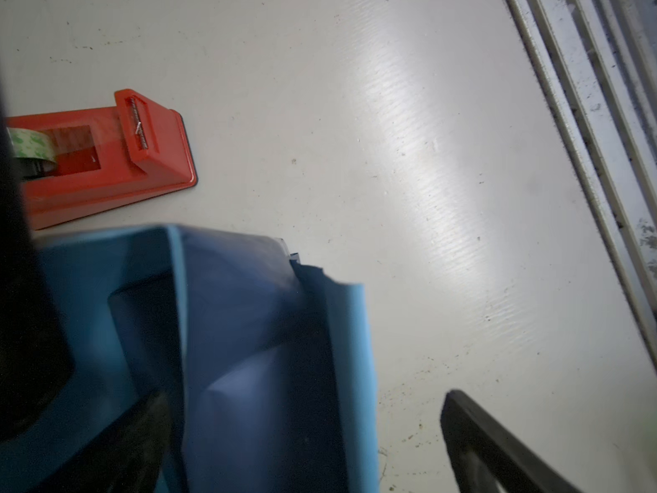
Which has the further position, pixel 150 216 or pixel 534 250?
pixel 534 250

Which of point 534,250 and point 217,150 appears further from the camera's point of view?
point 534,250

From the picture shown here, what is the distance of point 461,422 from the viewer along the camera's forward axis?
0.288 feet

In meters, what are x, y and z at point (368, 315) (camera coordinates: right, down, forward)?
(0.035, 0.059, 0.261)

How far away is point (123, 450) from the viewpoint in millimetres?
68

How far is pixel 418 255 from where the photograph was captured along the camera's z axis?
0.26m

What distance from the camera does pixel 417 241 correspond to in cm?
26.0

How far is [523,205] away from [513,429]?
19.5cm

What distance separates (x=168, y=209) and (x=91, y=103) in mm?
109

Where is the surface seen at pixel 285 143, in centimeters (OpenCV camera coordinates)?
(-3.9, -8.5, 24.5)

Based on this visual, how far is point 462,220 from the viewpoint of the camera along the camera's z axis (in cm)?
26.3

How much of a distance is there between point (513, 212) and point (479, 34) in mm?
149

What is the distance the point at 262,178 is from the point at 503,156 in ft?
0.70

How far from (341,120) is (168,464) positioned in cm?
24.3

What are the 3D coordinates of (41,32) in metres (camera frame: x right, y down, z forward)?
(-0.250, -0.175, 0.223)

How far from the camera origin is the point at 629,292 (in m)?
0.28

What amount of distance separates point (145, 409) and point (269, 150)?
0.681 feet

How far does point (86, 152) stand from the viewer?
0.611 feet

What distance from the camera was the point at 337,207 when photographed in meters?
0.25

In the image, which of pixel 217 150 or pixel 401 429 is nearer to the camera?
pixel 217 150

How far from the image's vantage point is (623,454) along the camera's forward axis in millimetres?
289
